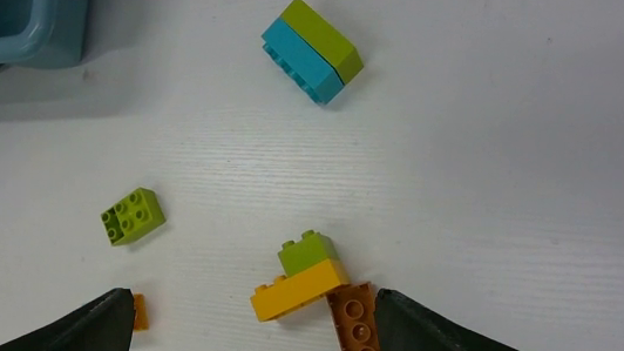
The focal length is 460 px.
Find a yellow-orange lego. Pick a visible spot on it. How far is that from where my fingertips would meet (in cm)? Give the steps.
Where the fingertips would meet: at (251, 299), depth ≈ 14.9 cm
Yellow-orange lego: at (272, 301), depth ≈ 31.4 cm
Forward = object depth - fingertip depth = 31.4 - 14.9 = 16.5 cm
Right of the fingertips ≈ 1.4 cm
Down from the fingertips ≈ 2.5 cm
Total distance = √(forward² + right² + down²) = √(16.5² + 1.4² + 2.5²) = 16.7 cm
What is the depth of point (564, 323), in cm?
27.1
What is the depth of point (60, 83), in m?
0.461
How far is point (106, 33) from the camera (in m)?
0.443
